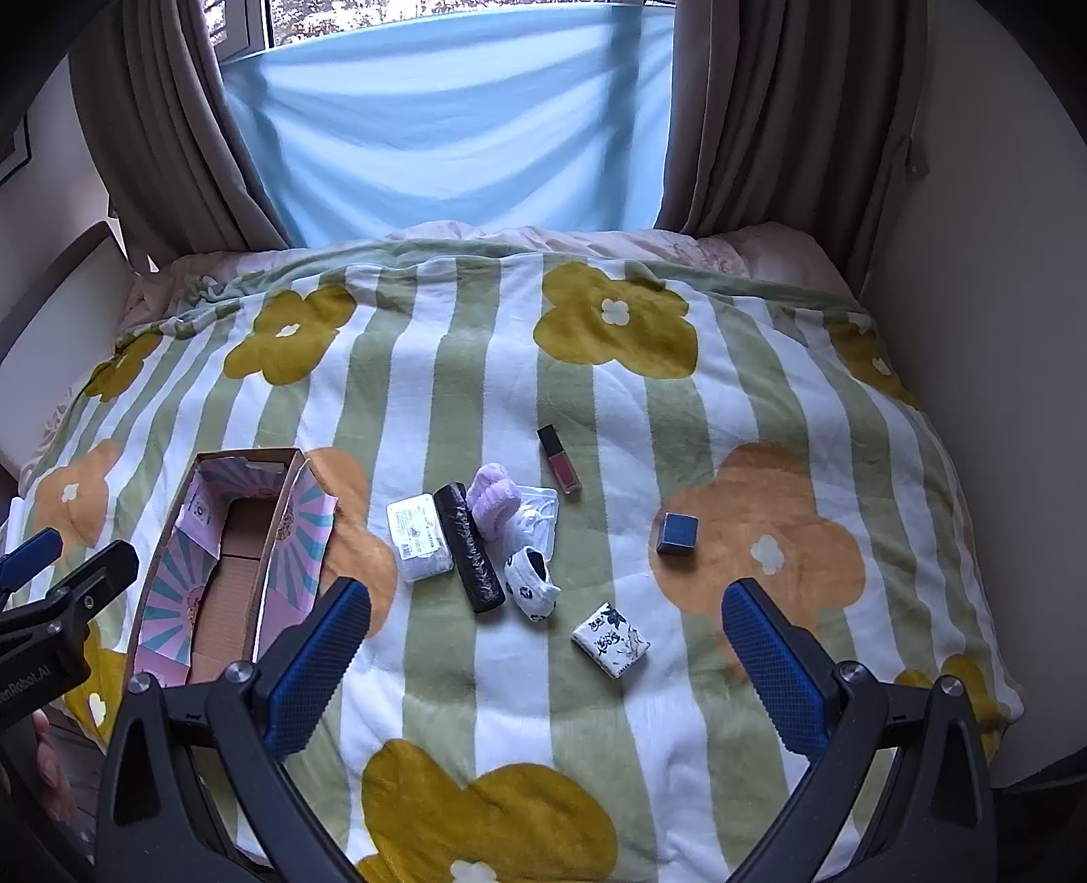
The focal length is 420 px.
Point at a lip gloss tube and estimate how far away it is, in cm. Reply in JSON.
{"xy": [568, 479], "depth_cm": 47.3}
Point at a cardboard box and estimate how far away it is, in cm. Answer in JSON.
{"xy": [236, 565], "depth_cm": 40.7}
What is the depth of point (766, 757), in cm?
27.7
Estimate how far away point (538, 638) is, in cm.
39.1
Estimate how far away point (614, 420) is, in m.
0.507
